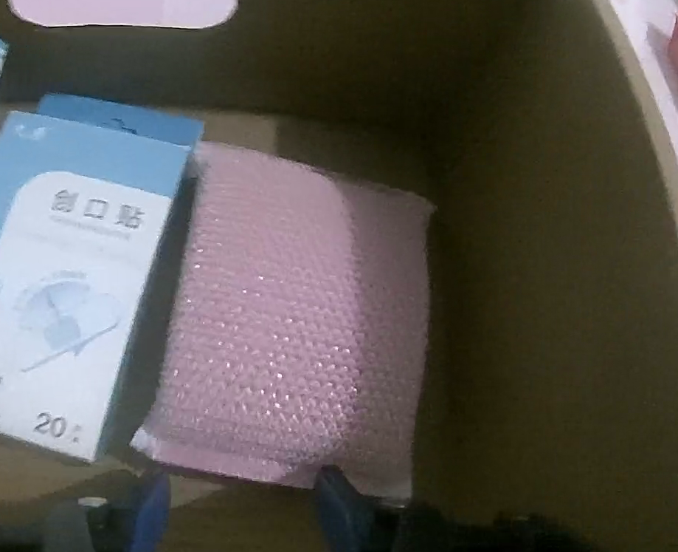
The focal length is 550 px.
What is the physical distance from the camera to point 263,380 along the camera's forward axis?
0.504 ft

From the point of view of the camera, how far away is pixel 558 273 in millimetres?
151

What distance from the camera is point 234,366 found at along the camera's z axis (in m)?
0.153

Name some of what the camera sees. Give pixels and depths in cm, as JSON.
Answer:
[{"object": "cardboard box", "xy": [608, 260], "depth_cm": 13.3}, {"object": "plaster carton", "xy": [62, 275], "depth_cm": 15.2}]

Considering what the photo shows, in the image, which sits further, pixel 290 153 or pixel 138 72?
pixel 290 153

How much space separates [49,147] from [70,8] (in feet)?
0.164

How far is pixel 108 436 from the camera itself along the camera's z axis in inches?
6.30

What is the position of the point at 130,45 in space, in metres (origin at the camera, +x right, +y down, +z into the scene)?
(-0.070, -0.085, 0.175)

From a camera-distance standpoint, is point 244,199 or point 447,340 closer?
point 244,199

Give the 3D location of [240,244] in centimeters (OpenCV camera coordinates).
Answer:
(-3.0, -1.0, 16.7)

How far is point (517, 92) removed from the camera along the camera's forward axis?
0.571 feet

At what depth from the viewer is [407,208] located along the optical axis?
190mm

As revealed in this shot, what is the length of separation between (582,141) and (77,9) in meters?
0.163

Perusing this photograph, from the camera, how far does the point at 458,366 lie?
0.194m

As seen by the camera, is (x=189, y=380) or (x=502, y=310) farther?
(x=502, y=310)

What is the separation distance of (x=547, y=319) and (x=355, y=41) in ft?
0.365

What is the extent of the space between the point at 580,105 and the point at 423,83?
71 millimetres

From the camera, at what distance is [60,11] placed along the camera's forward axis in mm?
155
